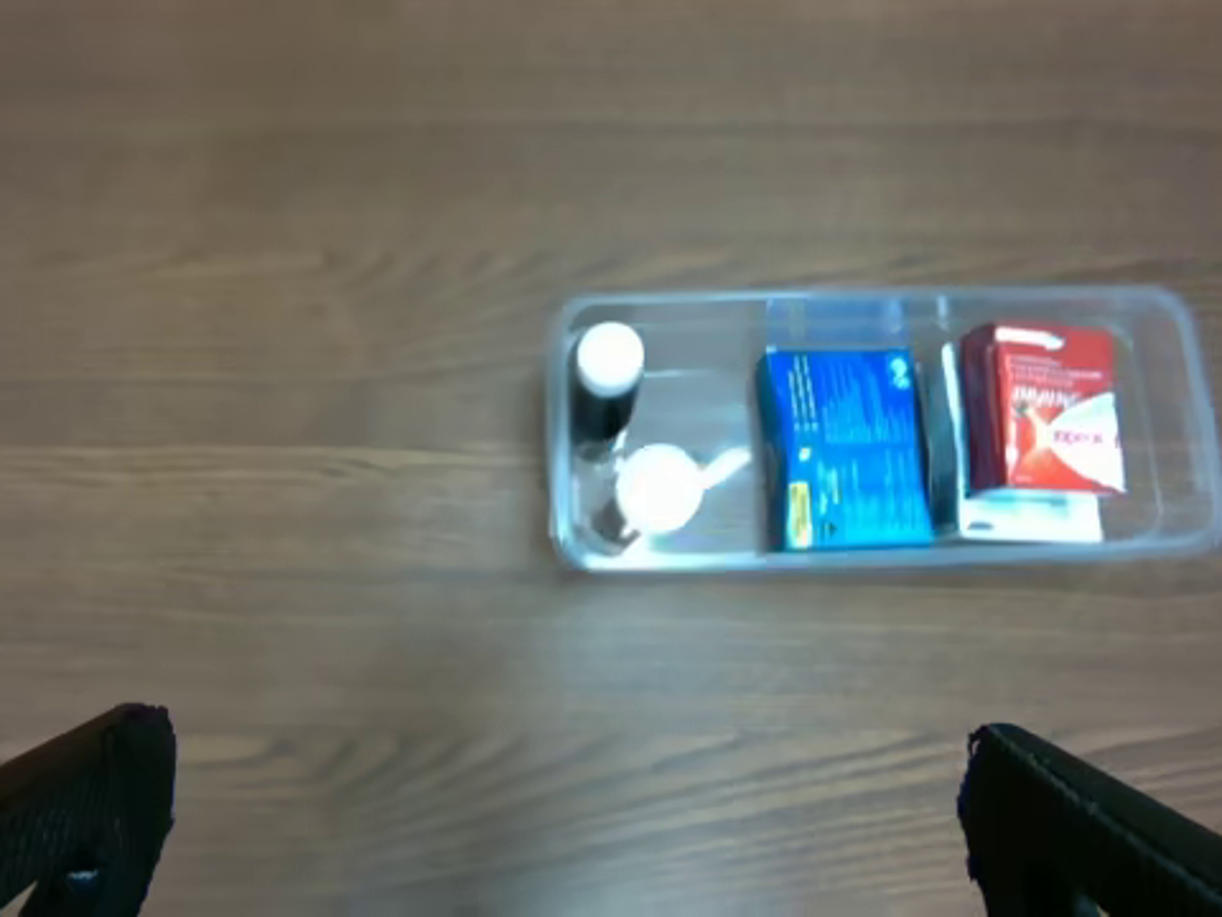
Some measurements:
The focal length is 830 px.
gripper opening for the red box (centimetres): 7.5
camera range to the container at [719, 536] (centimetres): 47.6
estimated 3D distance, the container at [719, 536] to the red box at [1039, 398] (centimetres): 17.9
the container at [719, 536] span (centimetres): 31.9
